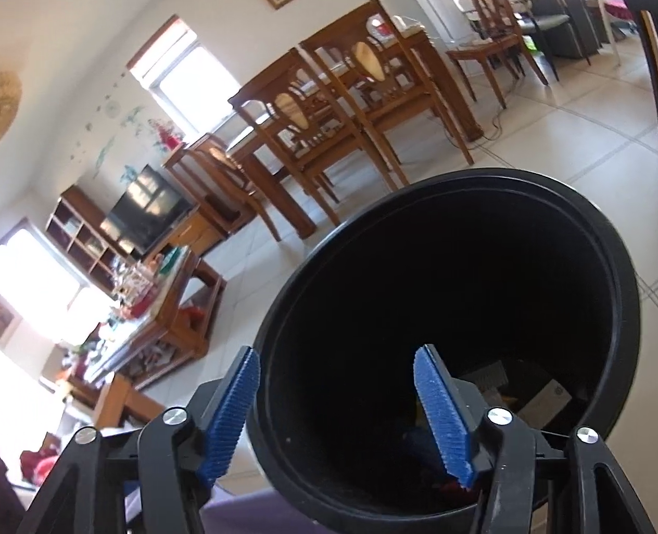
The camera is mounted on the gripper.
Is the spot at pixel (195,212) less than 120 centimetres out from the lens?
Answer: No.
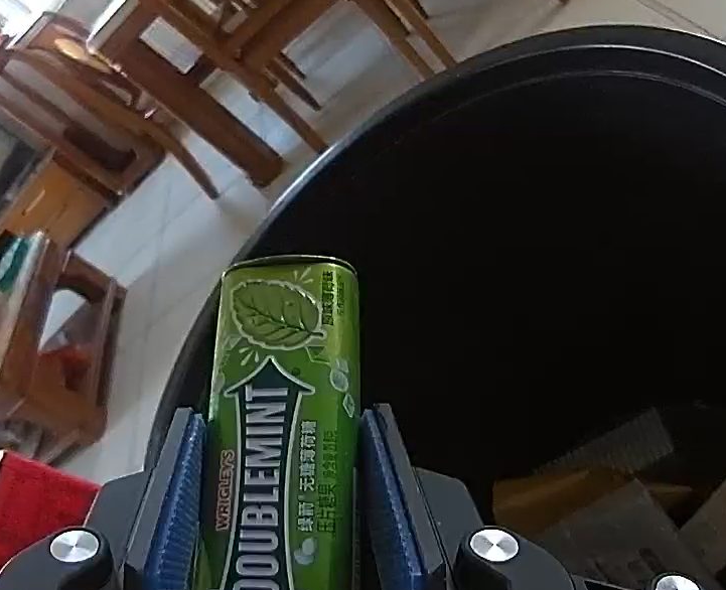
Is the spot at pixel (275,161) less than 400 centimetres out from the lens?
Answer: Yes.
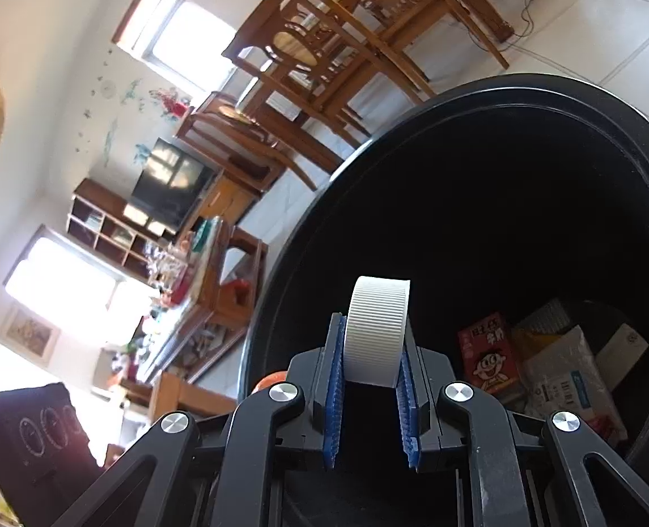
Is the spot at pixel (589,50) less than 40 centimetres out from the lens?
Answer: No.
